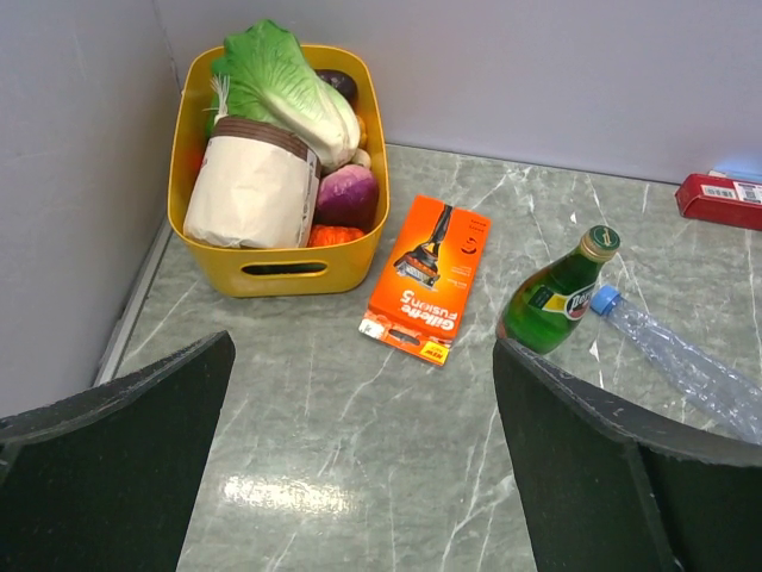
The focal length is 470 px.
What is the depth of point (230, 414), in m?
0.45
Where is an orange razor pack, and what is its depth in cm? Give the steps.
Pixel: (417, 306)
Edges: (387, 261), (468, 294)
Size in pixels = √((468 - 387)² + (294 - 261)²) = 87 px
Real size ≈ 9.8 cm
Depth = focal length · real size / size in pixels = 470 · 9.8 / 87 = 52.9 cm
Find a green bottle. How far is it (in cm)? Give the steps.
Pixel: (549, 304)
Edges: (537, 271), (589, 304)
Size in pixels = √((589 - 537)² + (304 - 271)²) = 62 px
Real size ≈ 5.3 cm
Depth = focal length · real size / size in pixels = 470 · 5.3 / 62 = 40.2 cm
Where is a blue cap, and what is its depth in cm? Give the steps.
Pixel: (604, 298)
Edges: (595, 312), (613, 287)
Size in pixels = √((613 - 595)² + (312 - 287)²) = 31 px
Real size ≈ 3.5 cm
Depth = focal length · real size / size in pixels = 470 · 3.5 / 31 = 53.1 cm
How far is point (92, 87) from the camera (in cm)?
42.6
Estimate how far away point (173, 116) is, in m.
0.60
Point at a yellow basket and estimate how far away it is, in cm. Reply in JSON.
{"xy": [244, 273], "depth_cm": 45.7}
